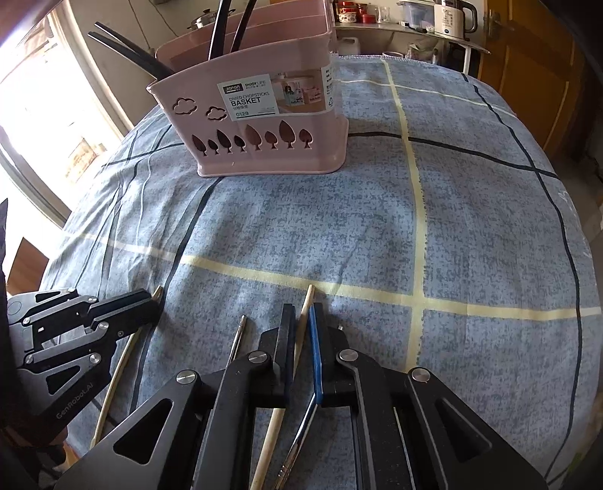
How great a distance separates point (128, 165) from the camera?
272 mm

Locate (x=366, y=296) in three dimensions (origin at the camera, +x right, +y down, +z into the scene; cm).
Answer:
(3.7, 2.4, 12.4)

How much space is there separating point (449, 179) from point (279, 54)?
0.498 feet

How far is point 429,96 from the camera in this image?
0.22 meters

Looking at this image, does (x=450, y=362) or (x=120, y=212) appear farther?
(x=120, y=212)

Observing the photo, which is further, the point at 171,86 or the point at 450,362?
the point at 171,86

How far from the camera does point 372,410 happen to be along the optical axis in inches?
2.04

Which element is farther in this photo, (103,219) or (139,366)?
(103,219)

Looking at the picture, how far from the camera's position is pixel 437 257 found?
0.12 metres

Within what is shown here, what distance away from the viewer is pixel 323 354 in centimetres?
8.2

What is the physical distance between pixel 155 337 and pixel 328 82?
209 mm

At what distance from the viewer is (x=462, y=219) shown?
13.2 centimetres

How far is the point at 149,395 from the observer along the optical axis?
0.375 feet

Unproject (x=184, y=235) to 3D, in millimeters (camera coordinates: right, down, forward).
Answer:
(-94, -14, 172)

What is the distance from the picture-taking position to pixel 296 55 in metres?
0.10

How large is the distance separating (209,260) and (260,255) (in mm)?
38

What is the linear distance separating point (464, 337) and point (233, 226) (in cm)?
16.9

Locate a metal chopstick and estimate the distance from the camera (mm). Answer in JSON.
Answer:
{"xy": [297, 437], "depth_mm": 94}
